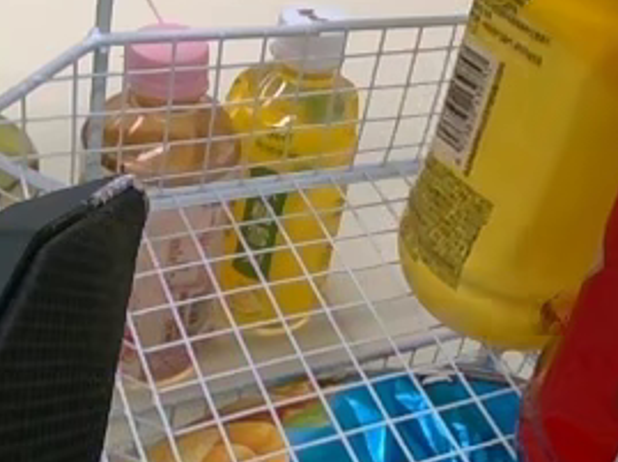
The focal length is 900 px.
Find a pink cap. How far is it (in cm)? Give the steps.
Location: (180, 81)
Edge pixels: (127, 63), (210, 63)
Apparent size = 210 - 127 = 83 px
True size ≈ 2.9 cm
Distance from the camera = focal length * true size / apparent size = 900 * 2.9 / 83 = 31.4 cm
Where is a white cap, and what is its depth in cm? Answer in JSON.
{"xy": [306, 51], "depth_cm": 36.3}
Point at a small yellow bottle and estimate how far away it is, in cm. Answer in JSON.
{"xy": [292, 104], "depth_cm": 37.3}
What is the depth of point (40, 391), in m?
0.071
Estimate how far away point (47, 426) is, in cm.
7.2
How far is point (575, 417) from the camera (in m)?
0.186
